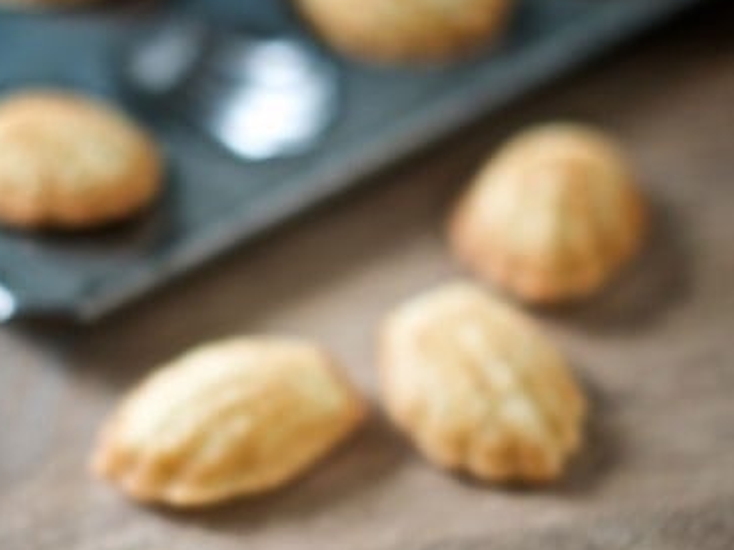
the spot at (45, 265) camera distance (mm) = 404
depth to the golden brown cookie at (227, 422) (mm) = 377
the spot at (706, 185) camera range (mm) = 443
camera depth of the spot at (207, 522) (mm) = 374
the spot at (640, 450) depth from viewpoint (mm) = 385
